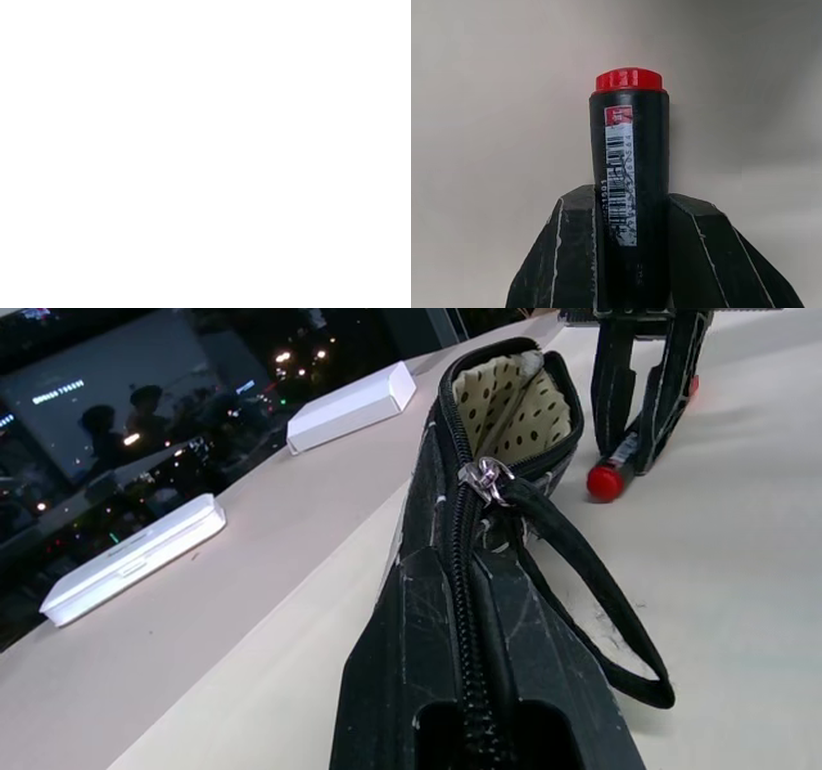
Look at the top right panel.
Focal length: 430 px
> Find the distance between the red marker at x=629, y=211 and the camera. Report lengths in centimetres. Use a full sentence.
The red marker at x=629, y=211 appears at a camera distance of 9.1 centimetres.
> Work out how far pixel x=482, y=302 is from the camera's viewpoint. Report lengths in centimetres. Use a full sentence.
Pixel x=482, y=302 is at a depth of 10.0 centimetres.
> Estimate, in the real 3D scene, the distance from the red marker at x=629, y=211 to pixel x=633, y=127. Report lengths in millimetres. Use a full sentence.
The actual distance between the red marker at x=629, y=211 and pixel x=633, y=127 is close to 18 millimetres.
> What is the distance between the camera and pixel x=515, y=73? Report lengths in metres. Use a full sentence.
From the viewpoint of this photo, pixel x=515, y=73 is 0.108 metres away.
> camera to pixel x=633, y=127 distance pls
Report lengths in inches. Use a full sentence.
The range from the camera to pixel x=633, y=127 is 3.6 inches.
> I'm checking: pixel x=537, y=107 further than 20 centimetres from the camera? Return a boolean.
False
